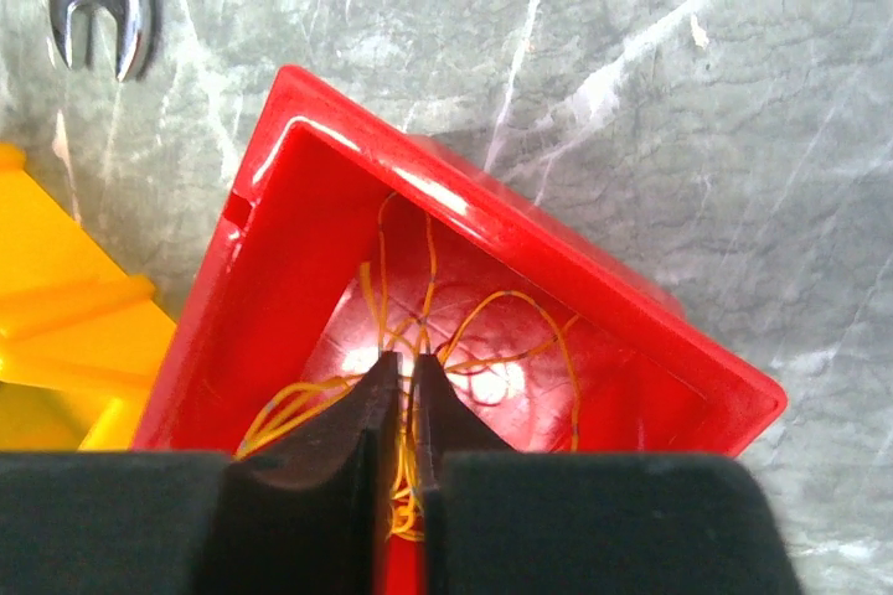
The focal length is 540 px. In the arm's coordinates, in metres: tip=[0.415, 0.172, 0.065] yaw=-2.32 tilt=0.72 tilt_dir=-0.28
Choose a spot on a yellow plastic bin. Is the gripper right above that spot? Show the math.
Yellow plastic bin: at (26, 321)
Spot straight below the gripper: (462, 318)
Error right in the picture ≈ -0.139 m
Error up in the picture ≈ 0.001 m
Picture right, in the arm's axes = (cos(yaw), sin(yaw)) = (cos(-2.32), sin(-2.32)) = (-0.681, -0.732)
Picture up, in the arm's axes = (-sin(yaw), cos(yaw)) = (0.732, -0.681)
Move = error right * picture right + error up * picture up = -0.139 * (-0.681, -0.732) + 0.001 * (0.732, -0.681) = (0.095, 0.101) m
New position = tip + move = (0.415, 0.172) + (0.095, 0.101) = (0.510, 0.273) m
Distance to move = sqrt(0.095^2 + 0.101^2) = 0.139 m
Lined up (within 0.02 m)? 0.139 >= 0.02, so no
